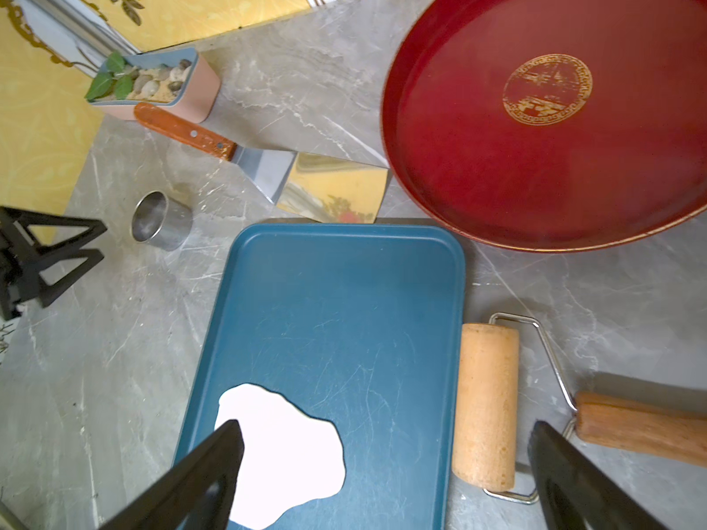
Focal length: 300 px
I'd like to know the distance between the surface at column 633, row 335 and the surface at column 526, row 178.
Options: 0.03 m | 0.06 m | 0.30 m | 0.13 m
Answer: 0.13 m
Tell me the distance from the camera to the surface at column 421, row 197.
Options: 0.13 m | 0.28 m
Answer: 0.28 m
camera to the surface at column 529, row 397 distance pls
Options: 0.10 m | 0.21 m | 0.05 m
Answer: 0.21 m
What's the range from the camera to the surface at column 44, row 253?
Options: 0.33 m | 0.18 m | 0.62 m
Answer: 0.33 m
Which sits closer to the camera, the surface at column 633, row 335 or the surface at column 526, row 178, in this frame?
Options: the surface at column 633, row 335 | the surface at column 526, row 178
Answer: the surface at column 633, row 335
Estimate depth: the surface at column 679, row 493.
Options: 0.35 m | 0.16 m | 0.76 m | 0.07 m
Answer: 0.16 m
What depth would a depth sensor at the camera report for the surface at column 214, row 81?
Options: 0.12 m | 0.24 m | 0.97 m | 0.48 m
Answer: 0.48 m
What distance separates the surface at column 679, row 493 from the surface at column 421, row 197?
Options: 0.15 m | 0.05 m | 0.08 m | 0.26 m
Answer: 0.26 m
